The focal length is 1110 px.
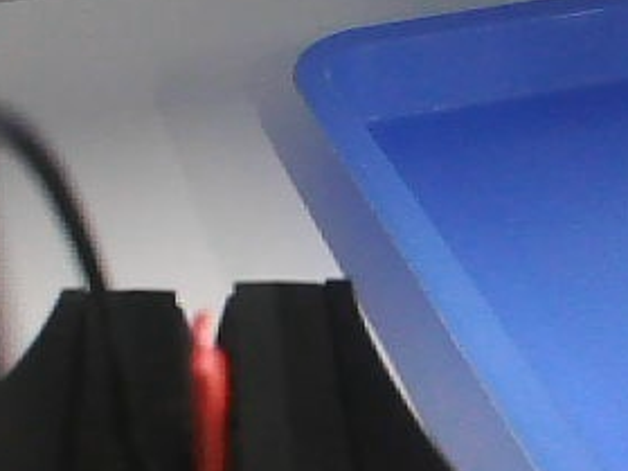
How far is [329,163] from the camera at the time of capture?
1.323 feet

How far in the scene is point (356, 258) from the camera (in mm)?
361

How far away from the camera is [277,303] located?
0.108m

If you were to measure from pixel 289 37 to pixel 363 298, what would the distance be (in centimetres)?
17.5

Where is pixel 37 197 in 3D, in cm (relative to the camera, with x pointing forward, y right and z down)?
(38.6, -9.7, -1.3)

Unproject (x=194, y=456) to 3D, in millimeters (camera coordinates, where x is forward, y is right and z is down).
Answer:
(89, -9, 17)

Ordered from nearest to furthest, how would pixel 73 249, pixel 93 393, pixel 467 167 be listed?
pixel 93 393, pixel 73 249, pixel 467 167

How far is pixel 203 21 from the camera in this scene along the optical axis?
1.626 feet

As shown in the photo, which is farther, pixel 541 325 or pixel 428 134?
pixel 428 134

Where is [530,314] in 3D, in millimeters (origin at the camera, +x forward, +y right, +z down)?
(337, 62, 22)

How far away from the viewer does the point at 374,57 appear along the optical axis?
0.410 meters

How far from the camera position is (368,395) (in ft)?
0.307

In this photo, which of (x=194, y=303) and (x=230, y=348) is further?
(x=194, y=303)

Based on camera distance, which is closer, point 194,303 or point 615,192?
point 194,303

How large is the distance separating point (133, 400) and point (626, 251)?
291 mm

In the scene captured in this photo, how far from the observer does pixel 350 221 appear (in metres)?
0.376

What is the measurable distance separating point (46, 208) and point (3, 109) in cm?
7.2

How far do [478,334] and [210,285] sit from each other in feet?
0.308

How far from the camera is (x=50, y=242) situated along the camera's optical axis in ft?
1.201

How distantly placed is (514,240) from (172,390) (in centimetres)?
27.9

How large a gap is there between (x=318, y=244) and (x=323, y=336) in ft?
0.864

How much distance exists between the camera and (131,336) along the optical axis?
102 millimetres

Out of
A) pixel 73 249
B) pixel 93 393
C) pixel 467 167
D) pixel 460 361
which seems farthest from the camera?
pixel 467 167
